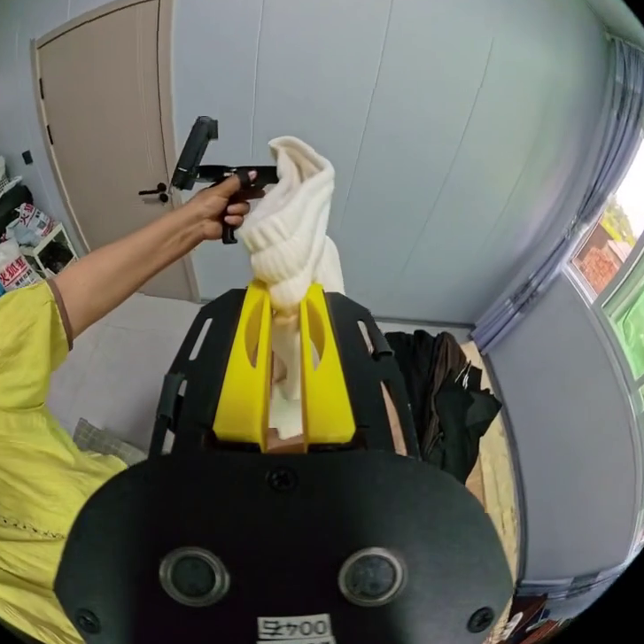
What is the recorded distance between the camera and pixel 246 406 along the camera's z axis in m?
0.067

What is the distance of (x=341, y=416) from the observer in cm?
6.9

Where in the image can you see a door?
(109,135)

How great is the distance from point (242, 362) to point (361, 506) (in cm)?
5.4

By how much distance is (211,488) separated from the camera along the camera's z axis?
0.143 ft

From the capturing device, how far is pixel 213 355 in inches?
3.05

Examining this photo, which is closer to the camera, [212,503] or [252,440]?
[212,503]

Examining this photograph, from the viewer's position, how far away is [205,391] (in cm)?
6.8

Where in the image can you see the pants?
(290, 233)

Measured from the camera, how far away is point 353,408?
2.79 inches

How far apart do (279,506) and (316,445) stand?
2.2 cm

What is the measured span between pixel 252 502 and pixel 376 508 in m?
0.026

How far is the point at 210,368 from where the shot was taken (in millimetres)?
74

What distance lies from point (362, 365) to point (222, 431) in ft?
0.158

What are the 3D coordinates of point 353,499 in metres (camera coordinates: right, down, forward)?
(0.008, 0.038, 0.046)

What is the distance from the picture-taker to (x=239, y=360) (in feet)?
0.256

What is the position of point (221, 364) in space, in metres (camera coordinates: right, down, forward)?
(-0.032, 0.014, 0.076)
